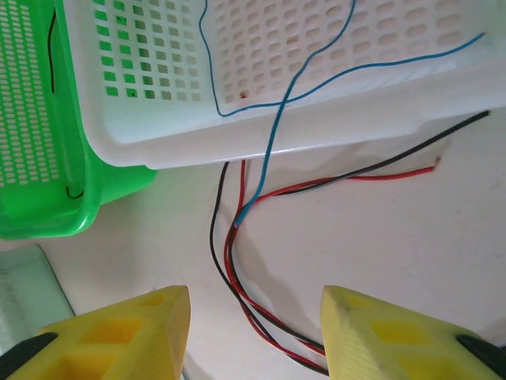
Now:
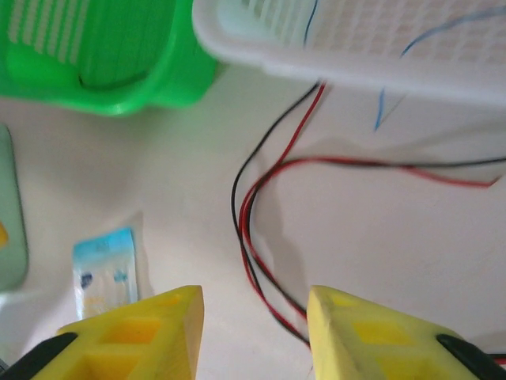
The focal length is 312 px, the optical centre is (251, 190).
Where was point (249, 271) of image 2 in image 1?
[253, 322]
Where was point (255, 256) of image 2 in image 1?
[254, 304]
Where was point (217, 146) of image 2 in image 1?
[187, 210]
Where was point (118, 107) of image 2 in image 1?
[75, 228]
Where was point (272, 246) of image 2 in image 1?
[265, 289]
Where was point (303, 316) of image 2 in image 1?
[319, 349]
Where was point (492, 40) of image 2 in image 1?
[377, 17]
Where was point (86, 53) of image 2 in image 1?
[63, 164]
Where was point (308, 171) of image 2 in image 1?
[267, 208]
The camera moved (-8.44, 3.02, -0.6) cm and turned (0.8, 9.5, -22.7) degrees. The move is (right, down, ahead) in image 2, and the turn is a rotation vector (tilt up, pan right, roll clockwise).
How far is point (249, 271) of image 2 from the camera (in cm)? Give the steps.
In image 1: (253, 322)
Lens distortion: small
Without the rotation = (253, 322) rotated by (-0.8, -9.5, 22.7) degrees = (148, 311)
Shift in x = 148 - 249 = -101 px
Pixels from centre = 148 - 251 = -103 px
Depth = (focal length * move right - pixels from centre * move ahead) / shift = (312 * (-8.44) - (-103) * (-0.6)) / (-101) = (-2633.28 - 61.8) / (-101) = -2695.08 / (-101) = 26.7 cm
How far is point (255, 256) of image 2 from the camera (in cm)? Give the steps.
In image 1: (254, 304)
Lens distortion: small
Without the rotation = (254, 304) rotated by (-0.8, -9.5, 22.7) degrees = (156, 293)
Shift in x = 156 - 255 = -99 px
Pixels from centre = 156 - 251 = -95 px
Depth = (focal length * move right - pixels from centre * move ahead) / shift = (312 * (-8.44) - (-95) * (-0.6)) / (-99) = (-2633.28 - 57) / (-99) = -2690.28 / (-99) = 27.2 cm
